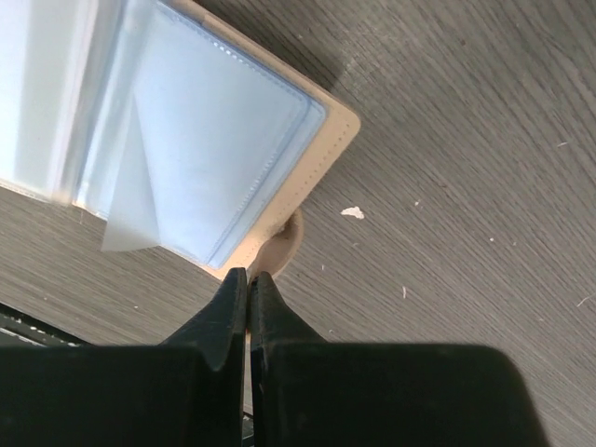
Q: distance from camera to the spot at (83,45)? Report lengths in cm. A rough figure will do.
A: The depth is 12cm.
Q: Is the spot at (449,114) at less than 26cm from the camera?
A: yes
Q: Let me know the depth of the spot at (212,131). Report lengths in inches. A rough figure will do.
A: That's 5in.
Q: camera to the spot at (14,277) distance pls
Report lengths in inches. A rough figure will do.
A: I'd say 8in.
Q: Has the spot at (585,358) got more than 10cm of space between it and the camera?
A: yes
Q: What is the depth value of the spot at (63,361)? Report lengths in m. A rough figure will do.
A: Looks like 0.03m.
